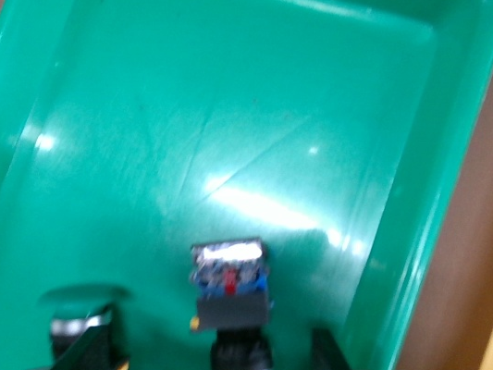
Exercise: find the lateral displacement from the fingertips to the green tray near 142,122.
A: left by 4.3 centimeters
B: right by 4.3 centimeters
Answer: A
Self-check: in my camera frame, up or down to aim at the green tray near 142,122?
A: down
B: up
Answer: B
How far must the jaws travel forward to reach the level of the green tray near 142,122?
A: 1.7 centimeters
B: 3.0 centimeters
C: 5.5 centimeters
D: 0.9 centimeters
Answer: C
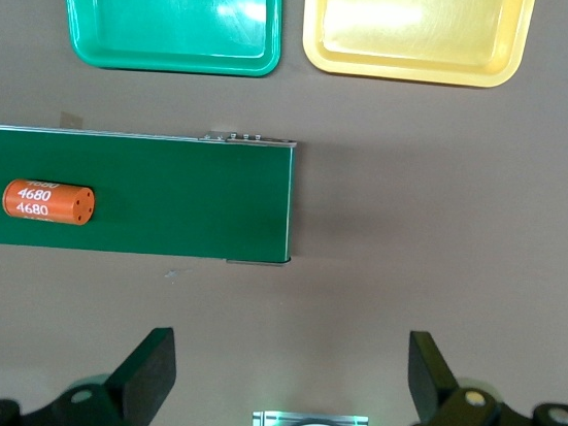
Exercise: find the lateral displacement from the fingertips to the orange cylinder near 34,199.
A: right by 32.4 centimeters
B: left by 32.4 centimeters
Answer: B
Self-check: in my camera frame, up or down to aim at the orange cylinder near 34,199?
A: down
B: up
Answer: B
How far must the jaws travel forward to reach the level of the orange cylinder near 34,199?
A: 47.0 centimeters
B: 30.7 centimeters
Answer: B
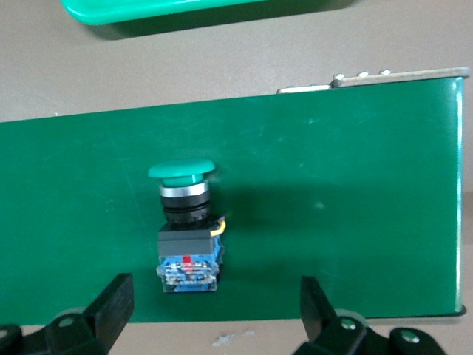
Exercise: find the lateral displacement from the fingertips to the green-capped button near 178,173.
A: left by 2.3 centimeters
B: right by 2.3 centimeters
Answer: A
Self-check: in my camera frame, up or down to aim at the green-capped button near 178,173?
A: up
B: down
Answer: A
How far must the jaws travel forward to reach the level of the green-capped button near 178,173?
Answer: 0.6 centimeters.
